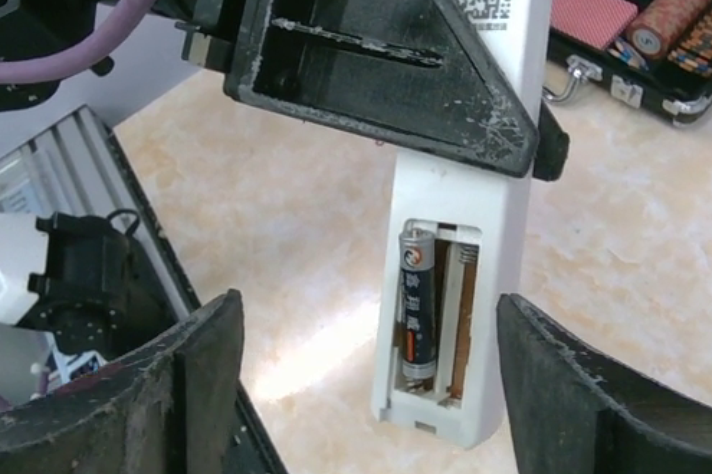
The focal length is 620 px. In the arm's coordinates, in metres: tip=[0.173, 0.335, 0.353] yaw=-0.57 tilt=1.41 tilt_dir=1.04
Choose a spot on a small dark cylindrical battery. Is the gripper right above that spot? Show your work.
Small dark cylindrical battery: pixel (417, 242)
Where the gripper would land: (397, 351)
Gap right in the picture ≈ 0.010 m
Gap up in the picture ≈ 0.024 m
Picture right, in the arm's axes = (cos(yaw), sin(yaw)) = (cos(-0.57), sin(-0.57)) = (0.842, -0.540)
Picture up, in the arm's axes = (-sin(yaw), cos(yaw)) = (0.540, 0.842)
Move = gap right × picture right + gap up × picture up = 0.010 × (0.842, -0.540) + 0.024 × (0.540, 0.842) = (0.021, 0.015) m
New position = tip + move = (0.173, 0.335) + (0.021, 0.015) = (0.194, 0.350) m
Length of the move = √(0.021² + 0.015²) = 0.026 m
Lined up (within 0.02 m)? 0.026 ≥ 0.02, so no
